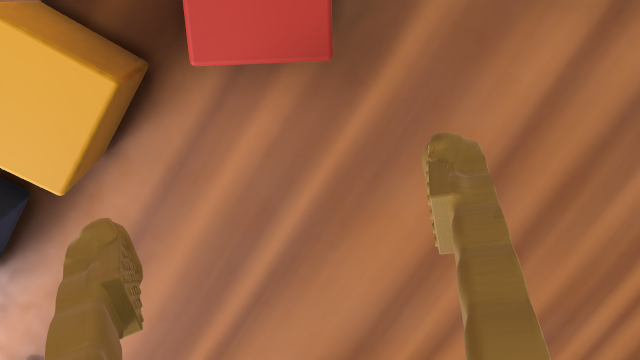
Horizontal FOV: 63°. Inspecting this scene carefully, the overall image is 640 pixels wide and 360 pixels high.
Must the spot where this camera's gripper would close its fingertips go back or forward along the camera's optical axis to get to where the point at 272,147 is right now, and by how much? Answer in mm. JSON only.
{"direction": "forward", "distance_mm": 70}

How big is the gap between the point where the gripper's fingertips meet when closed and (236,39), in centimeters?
6.0

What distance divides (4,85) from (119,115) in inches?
1.90

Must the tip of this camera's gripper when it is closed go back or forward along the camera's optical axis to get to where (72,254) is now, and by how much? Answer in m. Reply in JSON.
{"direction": "back", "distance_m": 0.021}

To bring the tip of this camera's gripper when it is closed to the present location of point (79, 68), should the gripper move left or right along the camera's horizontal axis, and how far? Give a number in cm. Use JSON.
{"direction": "left", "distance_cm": 6.8}

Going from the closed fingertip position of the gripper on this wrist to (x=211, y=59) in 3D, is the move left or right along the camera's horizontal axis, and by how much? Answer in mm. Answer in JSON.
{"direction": "left", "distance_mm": 24}

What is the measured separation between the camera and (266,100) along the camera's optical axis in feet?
0.772

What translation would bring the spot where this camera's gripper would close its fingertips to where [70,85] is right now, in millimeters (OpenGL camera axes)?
(-72, 42, -4)

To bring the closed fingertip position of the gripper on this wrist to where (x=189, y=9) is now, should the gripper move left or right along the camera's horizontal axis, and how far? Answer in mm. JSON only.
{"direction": "left", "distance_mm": 30}

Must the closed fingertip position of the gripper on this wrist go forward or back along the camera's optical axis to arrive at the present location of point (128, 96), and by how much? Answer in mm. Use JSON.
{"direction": "forward", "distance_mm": 41}

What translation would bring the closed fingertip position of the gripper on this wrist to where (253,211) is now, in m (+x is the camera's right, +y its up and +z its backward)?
(-0.019, -0.006, -0.080)

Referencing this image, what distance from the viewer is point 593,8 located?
0.235 meters

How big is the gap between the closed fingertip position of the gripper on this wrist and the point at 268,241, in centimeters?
9.0

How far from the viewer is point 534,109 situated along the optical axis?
0.249m

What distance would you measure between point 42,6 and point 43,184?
0.242 ft

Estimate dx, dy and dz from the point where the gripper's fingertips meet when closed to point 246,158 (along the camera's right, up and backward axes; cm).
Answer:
(-2.1, 2.0, -7.1)

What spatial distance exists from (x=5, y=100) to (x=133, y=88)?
5.0 centimetres

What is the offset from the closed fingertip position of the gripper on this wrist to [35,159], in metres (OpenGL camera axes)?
(-0.088, 0.017, -0.012)

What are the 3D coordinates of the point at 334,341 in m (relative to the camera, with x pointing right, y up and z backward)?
(0.008, -0.088, -0.283)

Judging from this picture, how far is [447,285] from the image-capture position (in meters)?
0.278
